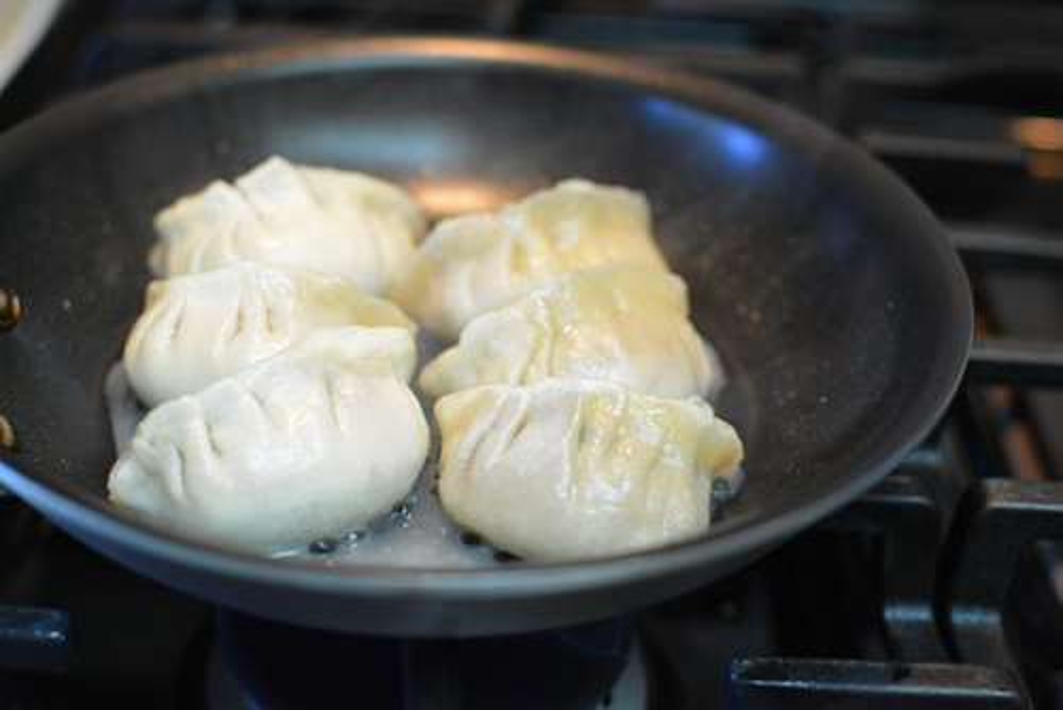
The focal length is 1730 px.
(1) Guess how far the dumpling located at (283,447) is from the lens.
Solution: 17.2 inches
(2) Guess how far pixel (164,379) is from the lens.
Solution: 19.0 inches
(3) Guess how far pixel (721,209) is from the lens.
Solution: 22.2 inches
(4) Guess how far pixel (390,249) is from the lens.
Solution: 21.5 inches
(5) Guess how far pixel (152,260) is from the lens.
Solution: 21.3 inches
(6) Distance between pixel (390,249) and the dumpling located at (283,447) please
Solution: 4.9 inches
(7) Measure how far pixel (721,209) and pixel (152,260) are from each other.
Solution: 7.2 inches
